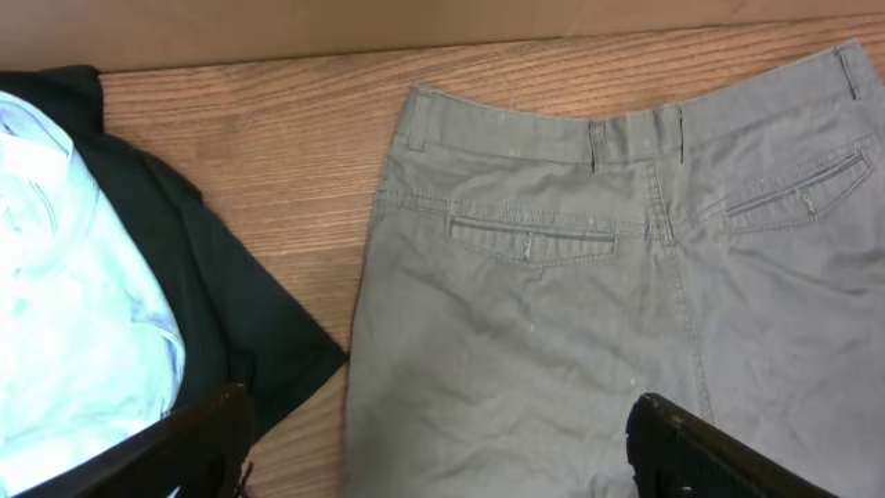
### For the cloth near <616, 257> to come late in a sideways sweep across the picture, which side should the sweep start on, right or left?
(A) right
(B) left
B

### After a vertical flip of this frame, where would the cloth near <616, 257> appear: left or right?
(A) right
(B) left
A

